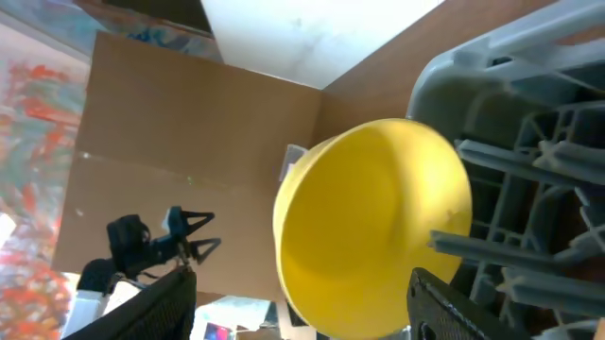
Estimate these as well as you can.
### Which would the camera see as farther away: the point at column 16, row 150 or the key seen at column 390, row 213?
Not in frame.

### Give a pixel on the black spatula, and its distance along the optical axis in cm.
No black spatula in this image.

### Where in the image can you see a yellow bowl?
column 372, row 227

